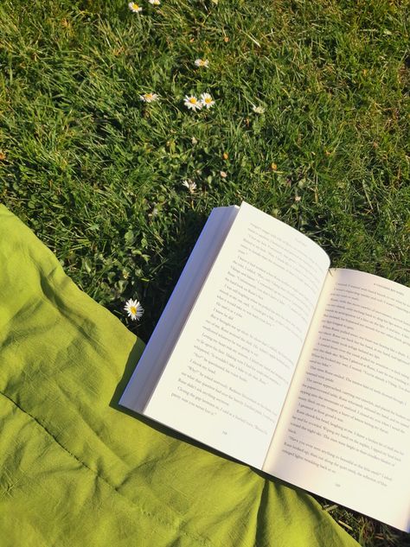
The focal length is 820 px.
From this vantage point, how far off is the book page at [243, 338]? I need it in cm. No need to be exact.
Roughly 67 centimetres.
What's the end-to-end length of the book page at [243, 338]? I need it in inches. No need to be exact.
Roughly 7 inches.
